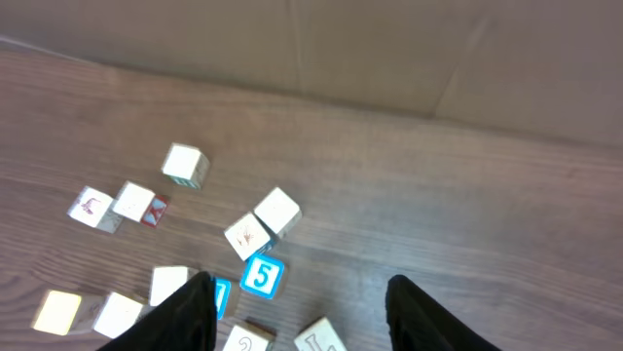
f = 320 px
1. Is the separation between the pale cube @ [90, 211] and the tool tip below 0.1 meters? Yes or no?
No.
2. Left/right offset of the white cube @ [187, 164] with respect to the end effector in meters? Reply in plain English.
Relative to the jaws, the side-to-side position of the white cube @ [187, 164] is 0.119 meters to the left.
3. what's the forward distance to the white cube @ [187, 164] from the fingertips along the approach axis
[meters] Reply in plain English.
The gripper's remaining advance to be level with the white cube @ [187, 164] is 0.210 meters.
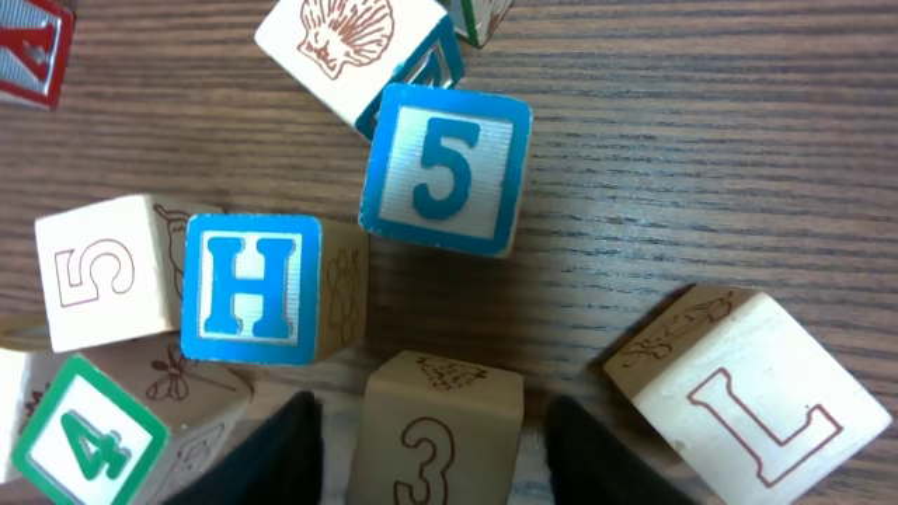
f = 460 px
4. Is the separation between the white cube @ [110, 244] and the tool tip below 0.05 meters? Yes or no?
No.
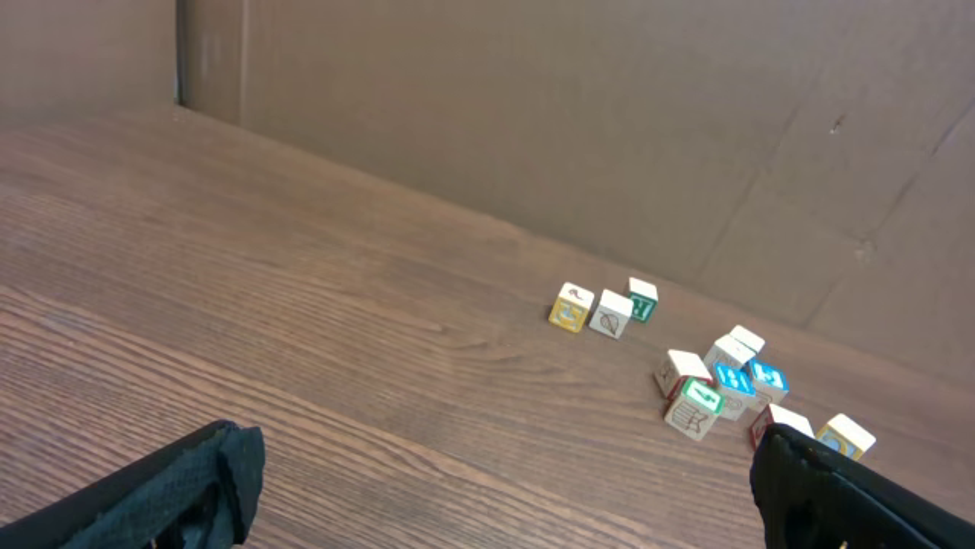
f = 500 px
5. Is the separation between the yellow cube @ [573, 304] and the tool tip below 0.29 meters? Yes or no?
No.
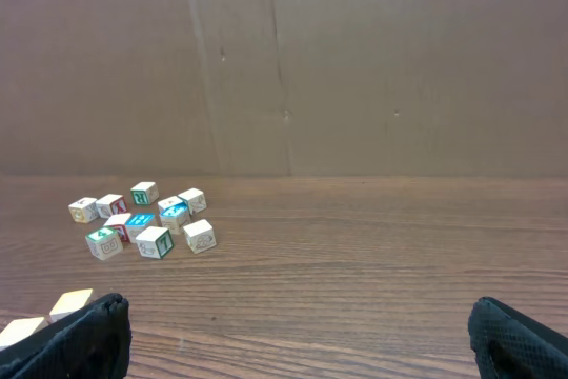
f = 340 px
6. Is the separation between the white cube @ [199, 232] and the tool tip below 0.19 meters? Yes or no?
No.
